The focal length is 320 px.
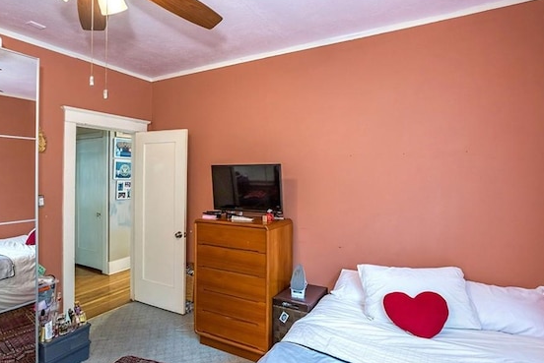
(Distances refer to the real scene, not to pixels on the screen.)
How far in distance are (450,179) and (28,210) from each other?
10.5 feet

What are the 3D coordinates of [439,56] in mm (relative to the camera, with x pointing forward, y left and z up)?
(2505, -1258, 943)

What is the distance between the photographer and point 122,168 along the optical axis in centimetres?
503

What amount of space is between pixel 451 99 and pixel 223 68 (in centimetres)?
217

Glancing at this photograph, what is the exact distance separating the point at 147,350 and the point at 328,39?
3.16 m

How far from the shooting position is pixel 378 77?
2.70 metres

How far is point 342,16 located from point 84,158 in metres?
4.52

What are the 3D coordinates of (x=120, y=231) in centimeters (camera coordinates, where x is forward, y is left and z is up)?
(499, 241, -80)

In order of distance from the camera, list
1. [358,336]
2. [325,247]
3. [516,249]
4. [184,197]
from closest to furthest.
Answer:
[358,336] → [516,249] → [325,247] → [184,197]

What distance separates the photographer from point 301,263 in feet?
9.80

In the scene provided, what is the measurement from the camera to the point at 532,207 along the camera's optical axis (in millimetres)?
2240

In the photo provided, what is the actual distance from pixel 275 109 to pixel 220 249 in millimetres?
1423

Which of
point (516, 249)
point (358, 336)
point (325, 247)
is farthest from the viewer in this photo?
point (325, 247)

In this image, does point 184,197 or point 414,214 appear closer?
point 414,214

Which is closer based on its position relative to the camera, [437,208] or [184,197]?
[437,208]

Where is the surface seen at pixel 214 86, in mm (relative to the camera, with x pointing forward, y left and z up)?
(3490, 629, 1036)

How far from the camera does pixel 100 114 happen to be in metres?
3.33

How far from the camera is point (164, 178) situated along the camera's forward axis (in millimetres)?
3563

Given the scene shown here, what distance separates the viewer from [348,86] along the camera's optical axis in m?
2.81

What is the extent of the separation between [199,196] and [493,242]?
8.94ft

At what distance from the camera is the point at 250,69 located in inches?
129

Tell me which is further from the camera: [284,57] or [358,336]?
[284,57]

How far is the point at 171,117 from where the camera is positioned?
3.81m
